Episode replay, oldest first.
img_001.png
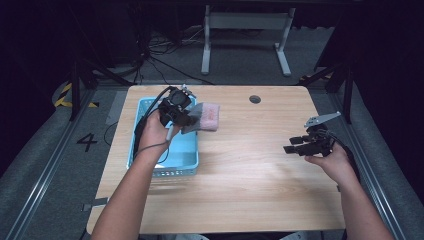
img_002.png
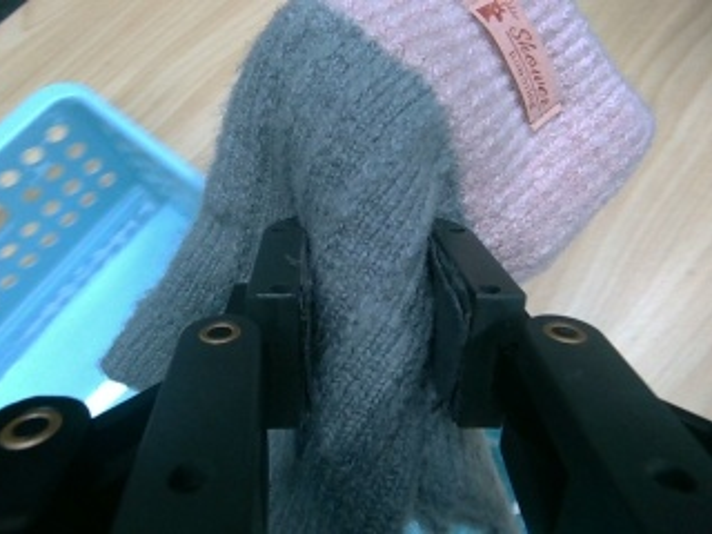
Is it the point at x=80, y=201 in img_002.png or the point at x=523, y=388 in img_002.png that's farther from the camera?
point at x=80, y=201 in img_002.png
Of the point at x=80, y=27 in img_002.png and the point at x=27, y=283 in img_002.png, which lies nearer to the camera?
point at x=27, y=283 in img_002.png
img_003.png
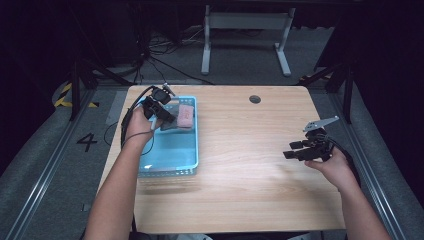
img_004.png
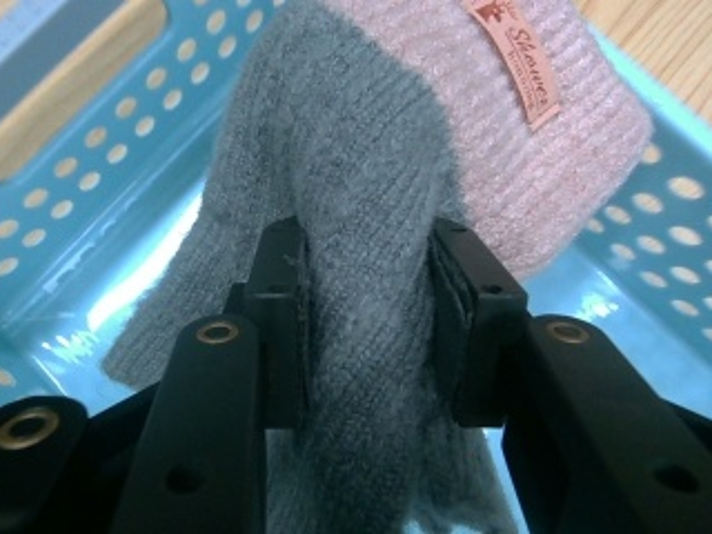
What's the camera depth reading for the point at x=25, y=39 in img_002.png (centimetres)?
31.9
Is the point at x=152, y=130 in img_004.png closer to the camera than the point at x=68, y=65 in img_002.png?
yep
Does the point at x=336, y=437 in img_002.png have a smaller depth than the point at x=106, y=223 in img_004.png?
yep
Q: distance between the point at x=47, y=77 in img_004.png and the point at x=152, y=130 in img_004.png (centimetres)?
5.2
